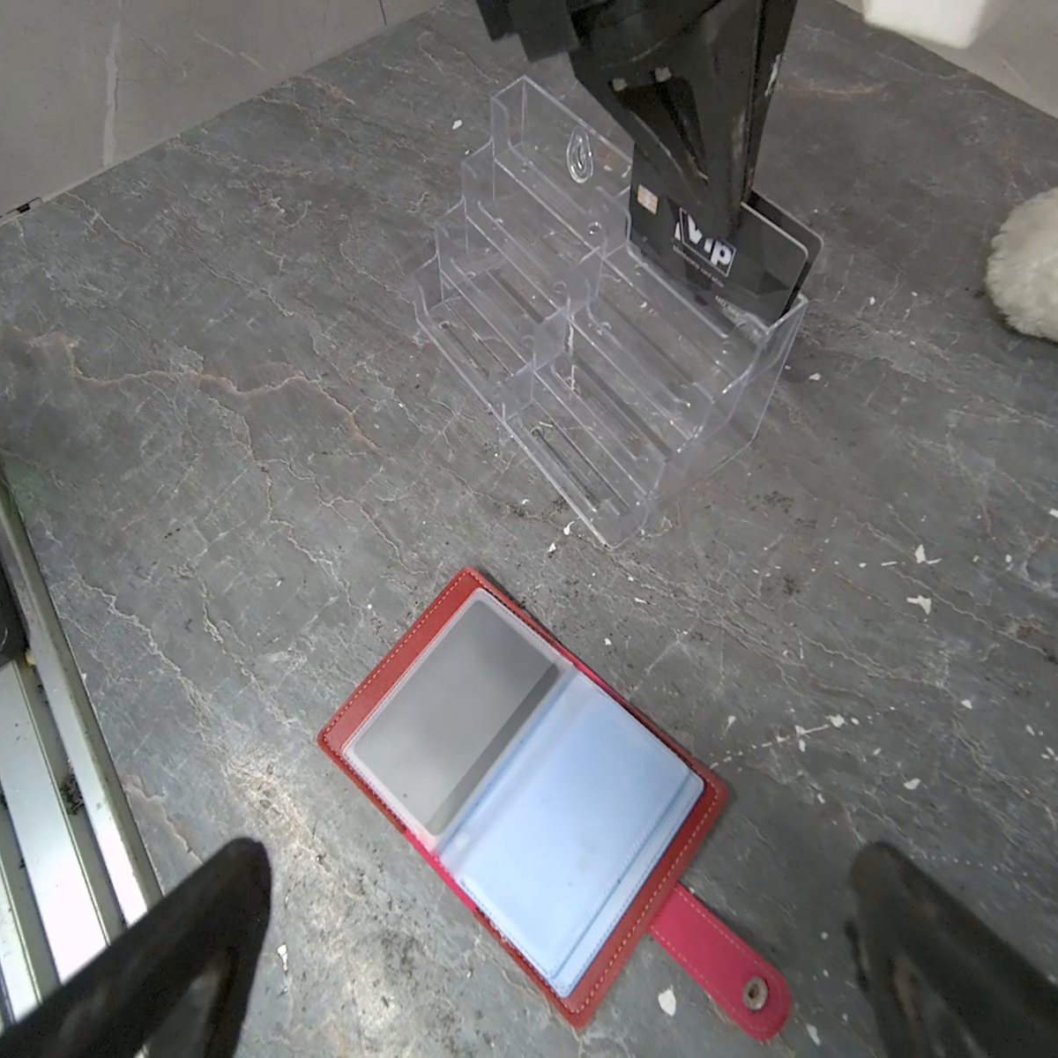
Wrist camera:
**In screen terms, is the grey credit card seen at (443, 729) up or down from the red card holder seen at (718, 964)?**
up

**Taking the grey credit card as the fixed target, in which direction, right or left, must the red card holder seen at (718, 964) travel within the frame?**
left

**Is a gripper opening of 0.076 m too small to fit around the grey credit card?**
no

